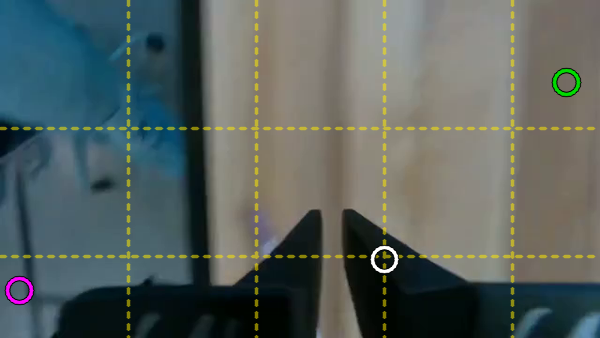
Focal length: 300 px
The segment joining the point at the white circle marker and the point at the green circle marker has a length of 16cm.
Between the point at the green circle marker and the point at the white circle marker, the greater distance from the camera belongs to the point at the green circle marker.
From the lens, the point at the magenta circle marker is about 79cm away.
